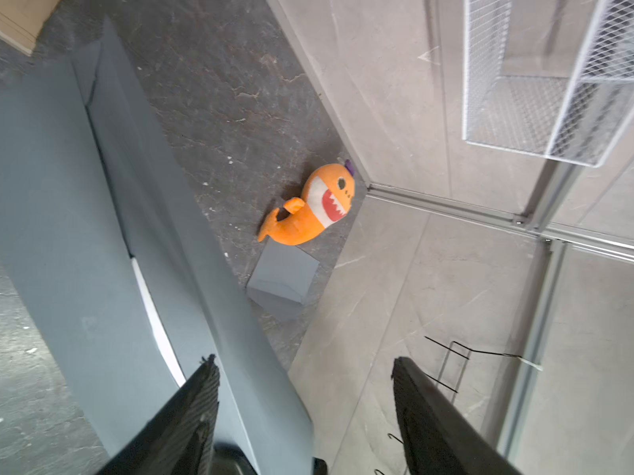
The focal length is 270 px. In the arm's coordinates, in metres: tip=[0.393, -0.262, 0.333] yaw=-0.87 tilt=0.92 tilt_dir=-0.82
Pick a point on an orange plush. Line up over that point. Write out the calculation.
Orange plush: pixel (321, 206)
Where the gripper would land: (60, 197)
Gap right in the picture ≈ 0.355 m
Gap up in the picture ≈ -0.097 m
Picture right, in the arm's axes = (cos(yaw), sin(yaw)) = (cos(-0.87), sin(-0.87)) = (0.645, -0.764)
Picture up, in the arm's axes = (-sin(yaw), cos(yaw)) = (0.764, 0.645)
Move = gap right · picture right + gap up · picture up = 0.355 · (0.645, -0.764) + (-0.097) · (0.764, 0.645) = (0.155, -0.334) m
Goal = tip + move = (0.393, -0.262) + (0.155, -0.334) = (0.548, -0.596) m
Length of the move = √(0.155² + (-0.334)²) = 0.368 m
Already lined up (within 0.02 m)? 0.368 ≥ 0.02, so no
